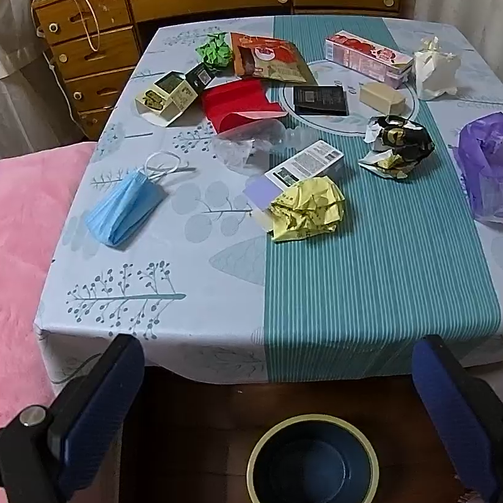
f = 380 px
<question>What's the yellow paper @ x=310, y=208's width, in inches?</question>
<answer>2.7 inches</answer>
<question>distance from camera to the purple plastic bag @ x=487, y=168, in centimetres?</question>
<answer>31.3 centimetres</answer>
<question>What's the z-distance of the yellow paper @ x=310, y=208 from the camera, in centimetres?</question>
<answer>33.5 centimetres</answer>
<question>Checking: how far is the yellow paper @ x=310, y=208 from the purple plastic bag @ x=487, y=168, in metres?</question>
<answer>0.176 metres</answer>
